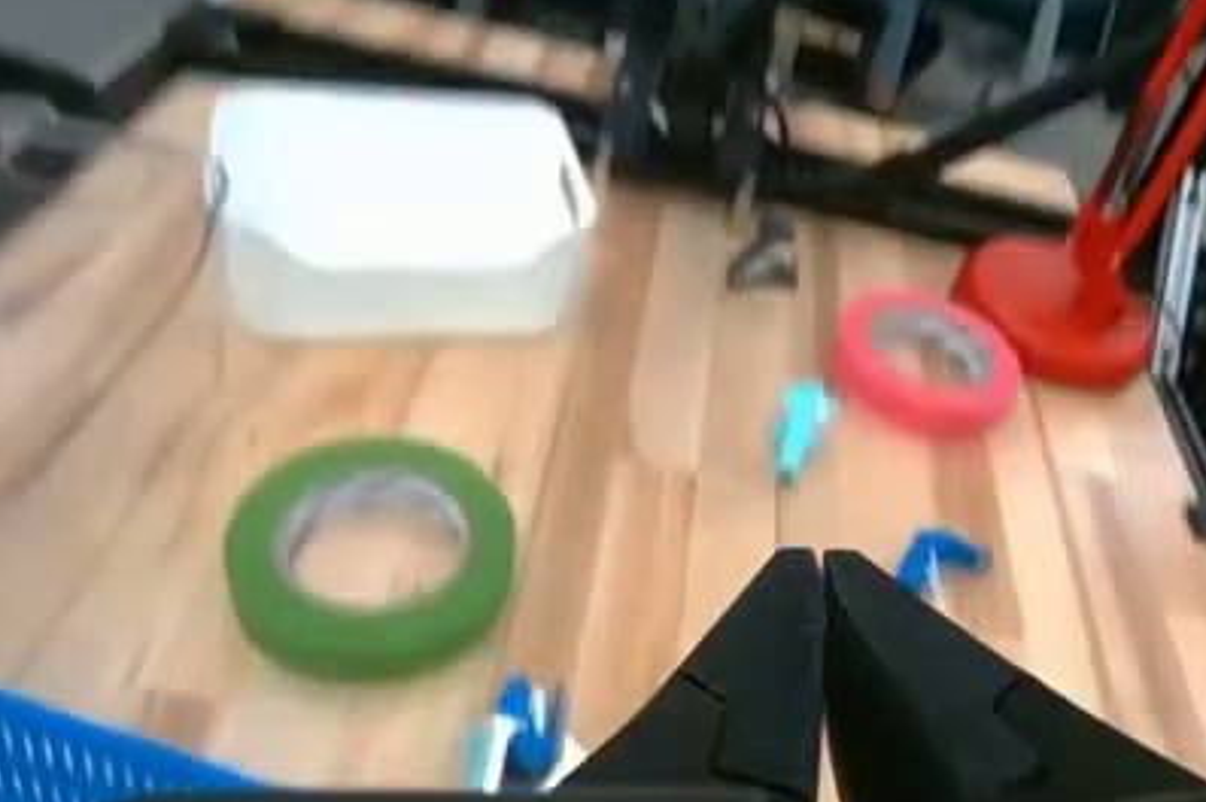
Question: would the green tape roll be more than 7 inches across
Return a boolean.
Answer: False

Question: What distance separates the green tape roll from the camera?
Answer: 15.2 inches.

